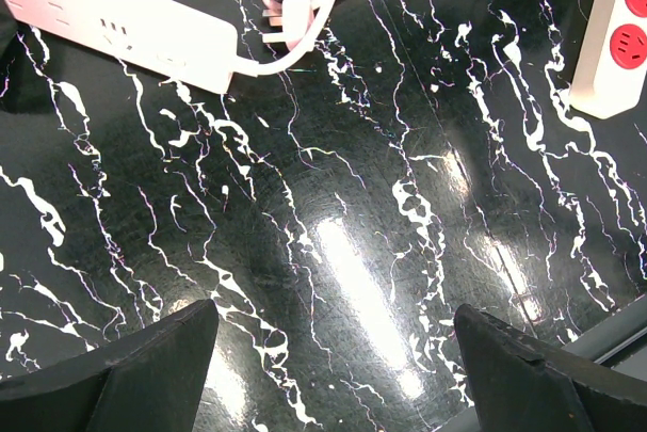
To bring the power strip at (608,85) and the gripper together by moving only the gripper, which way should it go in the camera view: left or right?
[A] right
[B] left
A

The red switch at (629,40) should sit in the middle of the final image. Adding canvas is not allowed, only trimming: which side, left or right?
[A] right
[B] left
B

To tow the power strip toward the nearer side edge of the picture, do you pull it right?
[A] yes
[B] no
A

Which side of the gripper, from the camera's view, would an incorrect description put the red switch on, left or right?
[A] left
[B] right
A

